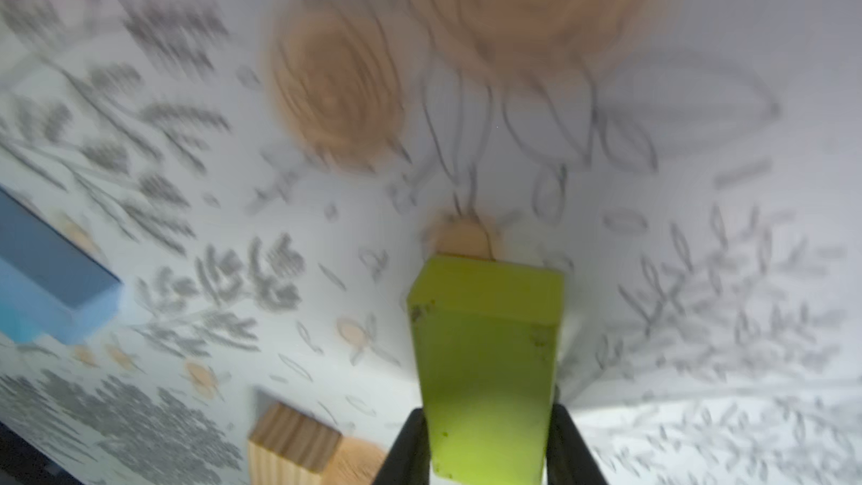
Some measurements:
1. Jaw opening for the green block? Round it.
3 centimetres
